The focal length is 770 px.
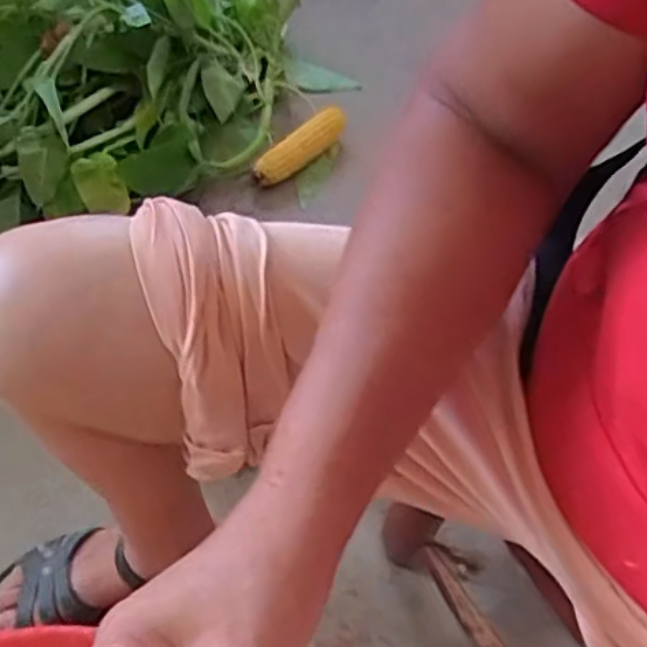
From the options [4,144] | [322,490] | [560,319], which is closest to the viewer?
[322,490]

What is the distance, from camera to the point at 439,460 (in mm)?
443

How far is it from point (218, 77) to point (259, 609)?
0.99 metres

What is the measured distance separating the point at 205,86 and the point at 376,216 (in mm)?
840

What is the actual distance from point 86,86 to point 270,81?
10.89 inches

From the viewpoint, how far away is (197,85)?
1.11m

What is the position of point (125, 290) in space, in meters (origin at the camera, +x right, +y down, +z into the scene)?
(-0.099, -0.016, 0.384)

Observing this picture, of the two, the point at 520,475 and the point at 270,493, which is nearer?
the point at 270,493

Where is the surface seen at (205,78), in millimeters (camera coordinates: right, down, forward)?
(-171, -356, 1121)

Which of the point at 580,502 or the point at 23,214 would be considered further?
the point at 23,214

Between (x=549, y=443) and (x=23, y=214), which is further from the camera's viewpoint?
(x=23, y=214)

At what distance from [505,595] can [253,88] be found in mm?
817

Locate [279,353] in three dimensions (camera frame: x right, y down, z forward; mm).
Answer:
(-23, 16, 402)

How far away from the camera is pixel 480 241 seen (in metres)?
0.34

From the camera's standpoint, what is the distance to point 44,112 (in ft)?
3.33

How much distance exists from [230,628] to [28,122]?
897mm

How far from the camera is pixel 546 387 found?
1.315 feet

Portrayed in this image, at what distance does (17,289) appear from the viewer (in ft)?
1.26

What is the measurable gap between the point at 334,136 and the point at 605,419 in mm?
870

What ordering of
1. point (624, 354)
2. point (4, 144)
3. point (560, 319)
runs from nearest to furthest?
point (624, 354), point (560, 319), point (4, 144)

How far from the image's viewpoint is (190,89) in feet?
3.63

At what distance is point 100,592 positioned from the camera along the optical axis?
0.69 meters

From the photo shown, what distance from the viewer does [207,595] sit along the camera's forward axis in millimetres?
277
